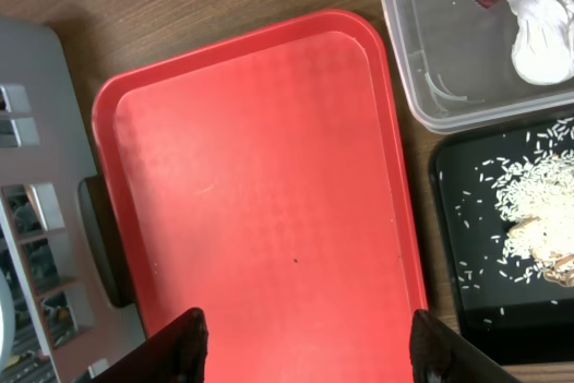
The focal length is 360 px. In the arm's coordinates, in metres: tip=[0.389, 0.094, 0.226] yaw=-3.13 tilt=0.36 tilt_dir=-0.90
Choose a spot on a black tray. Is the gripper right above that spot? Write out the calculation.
Black tray: at (571, 331)
Going straight down, the gripper lands at: (367, 198)
Offset right in the image ≈ 0.170 m
Offset up in the image ≈ -0.102 m
Image right, in the arm's axes = (cos(yaw), sin(yaw)) = (cos(-3.13), sin(-3.13)) = (-1.000, -0.012)
Image up, in the arm's axes = (-sin(yaw), cos(yaw)) = (0.012, -1.000)
Move = offset right × image right + offset up × image up = 0.170 × (-1.000, -0.012) + (-0.102) × (0.012, -1.000) = (-0.171, 0.100) m
Goal = tip + move = (0.389, 0.094) + (-0.171, 0.100) = (0.218, 0.194) m
Distance to move = √((-0.171)² + 0.100²) = 0.198 m
Lined up (within 0.02 m)? 0.198 ≥ 0.02, so no
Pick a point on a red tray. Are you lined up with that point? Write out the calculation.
Red tray: at (247, 129)
Going straight down, the gripper lands at: (367, 198)
Offset right in the image ≈ -0.114 m
Offset up in the image ≈ 0.061 m
Image right, in the arm's axes = (cos(yaw), sin(yaw)) = (cos(-3.13), sin(-3.13)) = (-1.000, -0.012)
Image up, in the arm's axes = (-sin(yaw), cos(yaw)) = (0.012, -1.000)
Move = offset right × image right + offset up × image up = -0.114 × (-1.000, -0.012) + 0.061 × (0.012, -1.000) = (0.115, -0.060) m
Goal = tip + move = (0.389, 0.094) + (0.115, -0.060) = (0.504, 0.034) m
Distance to move = √(0.115² + (-0.060)²) = 0.130 m
Lined up (within 0.02 m)? 0.130 ≥ 0.02, so no
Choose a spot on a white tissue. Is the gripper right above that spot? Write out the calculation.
White tissue: at (557, 22)
Going straight down, the gripper lands at: (367, 198)
Offset right in the image ≈ 0.122 m
Offset up in the image ≈ 0.128 m
Image right, in the arm's axes = (cos(yaw), sin(yaw)) = (cos(-3.13), sin(-3.13)) = (-1.000, -0.012)
Image up, in the arm's axes = (-sin(yaw), cos(yaw)) = (0.012, -1.000)
Move = offset right × image right + offset up × image up = 0.122 × (-1.000, -0.012) + 0.128 × (0.012, -1.000) = (-0.120, -0.129) m
Goal = tip + move = (0.389, 0.094) + (-0.120, -0.129) = (0.269, -0.035) m
Distance to move = √((-0.120)² + (-0.129)²) = 0.176 m
Lined up (within 0.02 m)? 0.176 ≥ 0.02, so no
